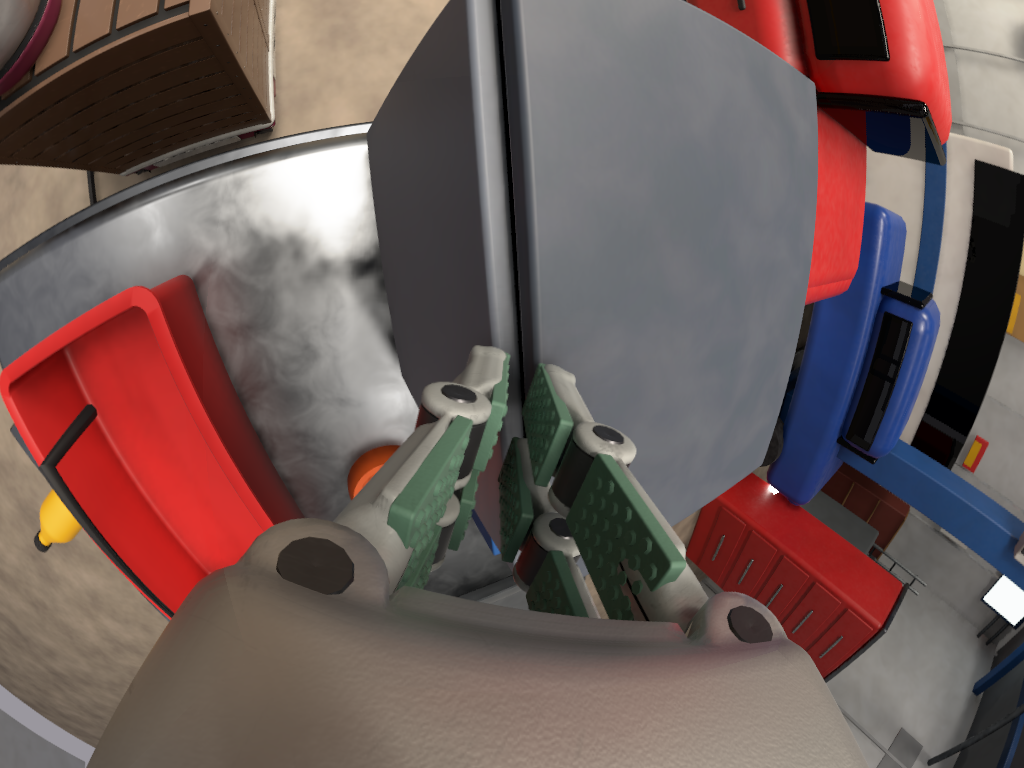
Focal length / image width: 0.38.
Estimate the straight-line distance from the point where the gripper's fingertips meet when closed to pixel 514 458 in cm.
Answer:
0.9

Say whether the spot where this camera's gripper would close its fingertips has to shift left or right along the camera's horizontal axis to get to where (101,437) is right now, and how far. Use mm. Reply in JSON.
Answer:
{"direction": "left", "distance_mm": 507}

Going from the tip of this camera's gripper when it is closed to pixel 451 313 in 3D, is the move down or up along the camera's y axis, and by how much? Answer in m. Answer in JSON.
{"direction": "up", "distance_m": 0.053}

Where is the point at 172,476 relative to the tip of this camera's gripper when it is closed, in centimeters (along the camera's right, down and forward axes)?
(-44.1, 10.2, 24.2)

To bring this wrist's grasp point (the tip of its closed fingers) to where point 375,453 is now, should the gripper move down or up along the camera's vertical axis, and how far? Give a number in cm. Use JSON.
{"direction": "down", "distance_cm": 7.2}

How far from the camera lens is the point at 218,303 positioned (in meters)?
0.341

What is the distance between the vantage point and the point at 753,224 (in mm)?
161

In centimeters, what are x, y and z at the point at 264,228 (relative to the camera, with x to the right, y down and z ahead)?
(-26.1, -16.4, 33.5)

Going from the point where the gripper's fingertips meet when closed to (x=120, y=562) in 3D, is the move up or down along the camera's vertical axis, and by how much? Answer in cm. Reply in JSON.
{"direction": "down", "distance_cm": 12.7}

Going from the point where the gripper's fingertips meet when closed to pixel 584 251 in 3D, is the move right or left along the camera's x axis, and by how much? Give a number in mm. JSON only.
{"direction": "right", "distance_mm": 27}

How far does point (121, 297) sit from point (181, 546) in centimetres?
40.8

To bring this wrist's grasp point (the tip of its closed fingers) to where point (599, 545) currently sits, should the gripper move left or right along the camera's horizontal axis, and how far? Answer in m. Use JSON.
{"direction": "right", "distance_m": 0.020}

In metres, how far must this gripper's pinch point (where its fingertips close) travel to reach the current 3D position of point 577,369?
0.041

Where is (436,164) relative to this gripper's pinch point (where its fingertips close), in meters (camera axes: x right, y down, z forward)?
(-0.030, -0.115, 0.023)

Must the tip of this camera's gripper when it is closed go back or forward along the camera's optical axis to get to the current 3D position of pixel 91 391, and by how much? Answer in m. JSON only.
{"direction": "forward", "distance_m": 0.152}

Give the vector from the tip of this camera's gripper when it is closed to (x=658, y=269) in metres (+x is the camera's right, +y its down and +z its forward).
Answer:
(0.061, -0.064, 0.016)

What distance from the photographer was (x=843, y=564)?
199.1cm

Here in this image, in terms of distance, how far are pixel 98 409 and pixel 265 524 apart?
0.927ft

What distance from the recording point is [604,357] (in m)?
0.149
